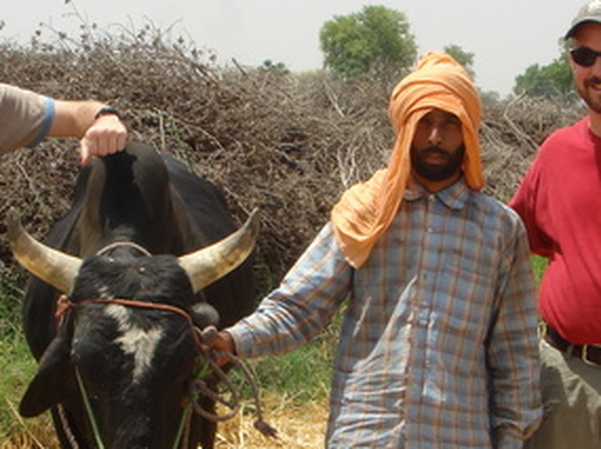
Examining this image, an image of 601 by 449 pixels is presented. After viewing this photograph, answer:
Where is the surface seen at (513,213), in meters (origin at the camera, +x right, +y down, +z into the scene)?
(0.64, -0.03, 3.38)

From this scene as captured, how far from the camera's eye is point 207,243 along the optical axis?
18.4 feet

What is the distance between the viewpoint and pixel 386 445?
3.15m

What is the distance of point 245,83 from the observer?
989cm

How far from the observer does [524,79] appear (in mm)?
45254

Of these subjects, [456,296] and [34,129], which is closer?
[456,296]

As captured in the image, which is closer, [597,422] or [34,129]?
[597,422]

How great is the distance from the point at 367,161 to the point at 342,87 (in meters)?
3.51

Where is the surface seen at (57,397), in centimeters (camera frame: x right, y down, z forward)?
(-83, 59, 383)

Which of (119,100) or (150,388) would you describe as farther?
(119,100)

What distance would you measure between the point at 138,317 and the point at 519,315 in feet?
3.86

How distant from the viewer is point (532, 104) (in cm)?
1662

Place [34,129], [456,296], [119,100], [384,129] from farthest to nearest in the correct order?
[384,129] > [119,100] > [34,129] > [456,296]

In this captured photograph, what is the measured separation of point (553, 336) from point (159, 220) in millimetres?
1645

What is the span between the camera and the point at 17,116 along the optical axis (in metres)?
4.13

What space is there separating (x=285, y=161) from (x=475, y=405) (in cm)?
676

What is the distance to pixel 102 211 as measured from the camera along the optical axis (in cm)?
430

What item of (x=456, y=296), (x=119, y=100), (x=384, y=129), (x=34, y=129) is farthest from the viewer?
(x=384, y=129)

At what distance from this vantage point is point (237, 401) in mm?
3732

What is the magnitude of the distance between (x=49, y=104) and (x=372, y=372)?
5.71ft

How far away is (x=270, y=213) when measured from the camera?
8.93m

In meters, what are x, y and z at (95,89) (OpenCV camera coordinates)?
(-1.58, -1.04, 8.92)

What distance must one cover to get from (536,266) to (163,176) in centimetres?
655
